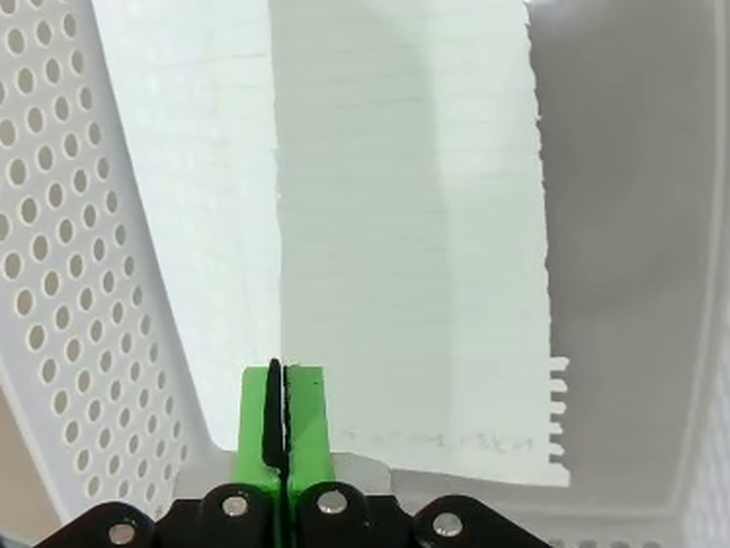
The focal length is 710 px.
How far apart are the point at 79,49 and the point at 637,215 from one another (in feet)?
0.575

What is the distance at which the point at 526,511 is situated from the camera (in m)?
0.251

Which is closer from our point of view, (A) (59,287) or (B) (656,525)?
(A) (59,287)

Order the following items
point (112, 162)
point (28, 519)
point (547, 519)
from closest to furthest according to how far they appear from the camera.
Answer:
point (112, 162) < point (547, 519) < point (28, 519)

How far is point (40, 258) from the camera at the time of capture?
0.636ft

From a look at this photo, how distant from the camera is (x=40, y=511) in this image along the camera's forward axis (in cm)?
35.9

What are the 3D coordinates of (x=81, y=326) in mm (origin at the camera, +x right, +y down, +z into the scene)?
(-90, 18, 212)

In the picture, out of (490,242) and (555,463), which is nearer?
(490,242)

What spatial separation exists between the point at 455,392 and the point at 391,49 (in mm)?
113

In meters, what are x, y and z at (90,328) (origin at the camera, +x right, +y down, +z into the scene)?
(-0.088, 0.019, 0.216)

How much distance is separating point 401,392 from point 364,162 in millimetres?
82

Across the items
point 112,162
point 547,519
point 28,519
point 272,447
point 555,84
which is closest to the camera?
point 272,447

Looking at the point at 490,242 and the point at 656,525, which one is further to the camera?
the point at 656,525

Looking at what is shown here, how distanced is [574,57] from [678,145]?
1.46 inches

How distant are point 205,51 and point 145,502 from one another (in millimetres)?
163

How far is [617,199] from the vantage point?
190mm

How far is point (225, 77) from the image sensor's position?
203mm

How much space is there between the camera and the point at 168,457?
261 millimetres

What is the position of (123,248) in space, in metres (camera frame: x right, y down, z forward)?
(-0.081, -0.008, 0.231)

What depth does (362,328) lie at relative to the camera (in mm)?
231

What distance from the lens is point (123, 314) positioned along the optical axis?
23.2 centimetres

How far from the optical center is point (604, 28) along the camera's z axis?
0.554ft

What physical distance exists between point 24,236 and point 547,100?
0.151 metres
